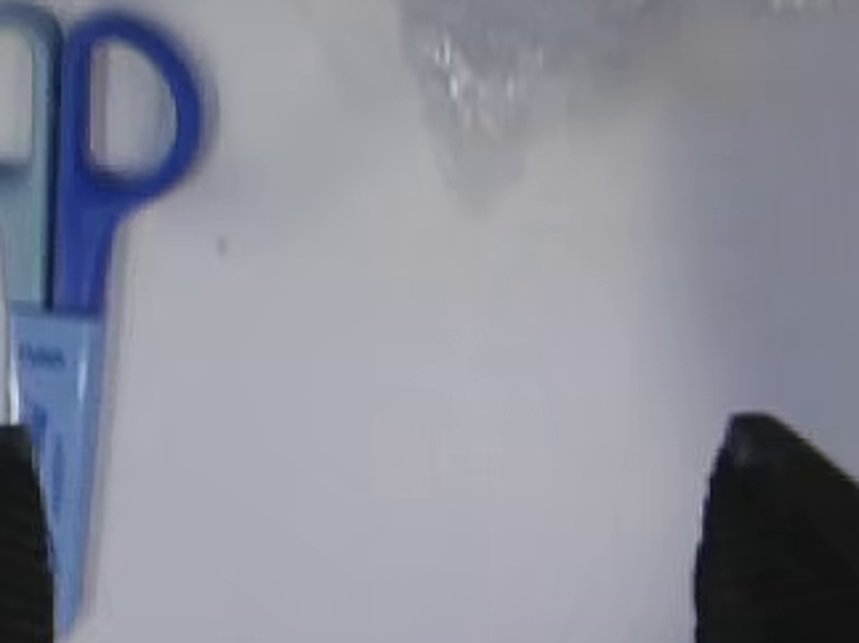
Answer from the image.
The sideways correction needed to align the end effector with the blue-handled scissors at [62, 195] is 2.2 inches to the left.
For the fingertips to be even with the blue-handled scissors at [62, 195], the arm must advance 4.9 inches.
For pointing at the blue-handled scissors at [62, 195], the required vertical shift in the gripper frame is down.
